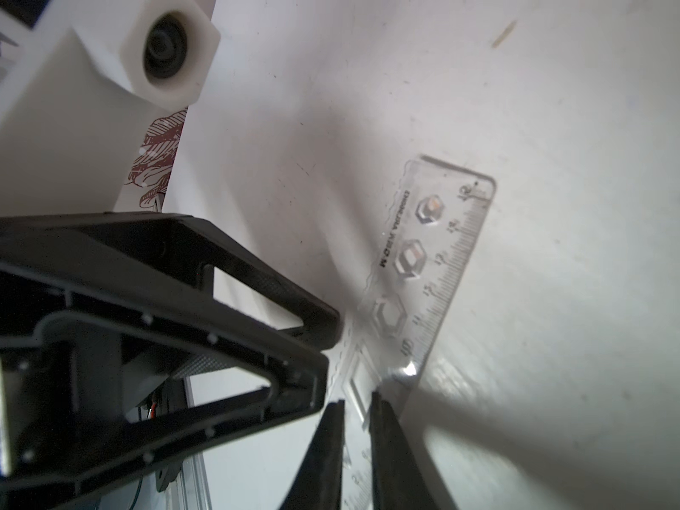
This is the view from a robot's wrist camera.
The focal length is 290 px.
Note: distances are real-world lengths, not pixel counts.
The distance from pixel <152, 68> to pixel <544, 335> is 4.7 inches.
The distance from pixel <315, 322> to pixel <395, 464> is 2.1 inches.
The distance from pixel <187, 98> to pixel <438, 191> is 3.2 inches.
